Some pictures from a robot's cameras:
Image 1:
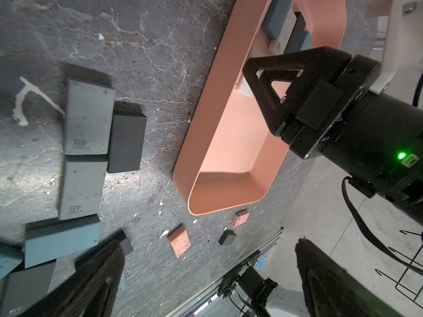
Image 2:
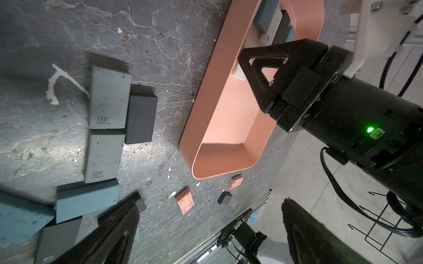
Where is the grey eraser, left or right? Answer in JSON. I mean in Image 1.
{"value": "left"}

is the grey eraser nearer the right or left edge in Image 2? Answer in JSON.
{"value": "left"}

